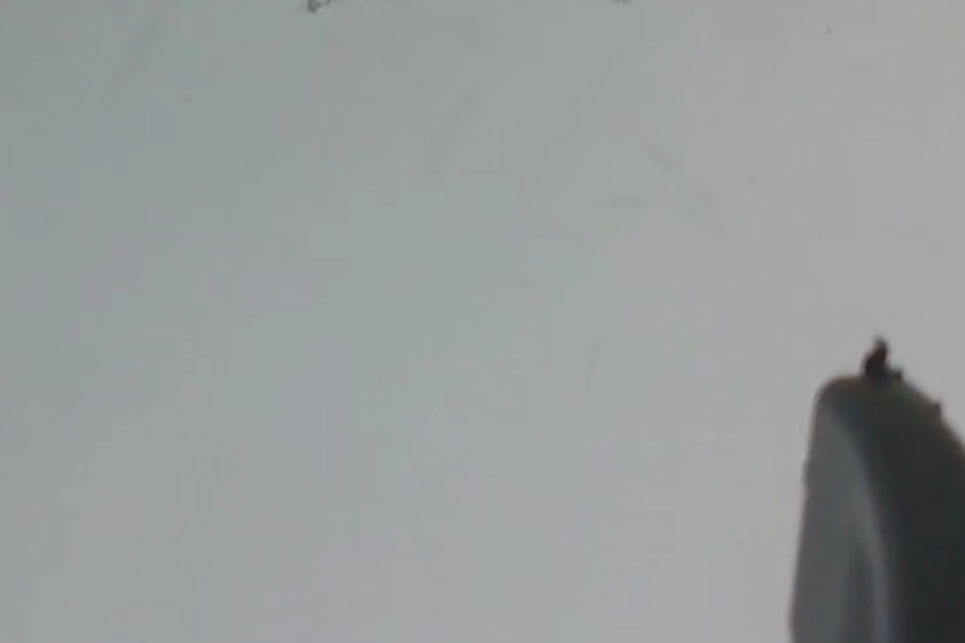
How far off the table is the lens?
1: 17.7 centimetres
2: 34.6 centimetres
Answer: 2
